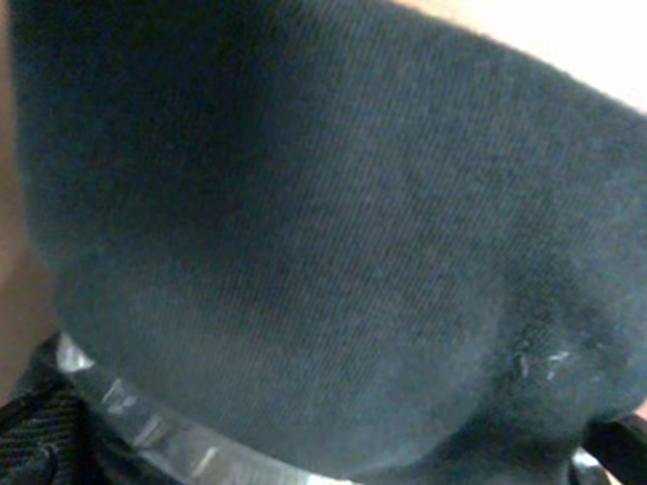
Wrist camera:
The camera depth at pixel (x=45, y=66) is 6.7 centimeters.
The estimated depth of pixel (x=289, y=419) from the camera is 6.8 centimeters.
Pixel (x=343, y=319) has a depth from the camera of 6.4 centimeters.
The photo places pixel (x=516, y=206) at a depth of 6.5 centimeters.
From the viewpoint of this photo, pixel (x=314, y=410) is 6.8 centimeters away.
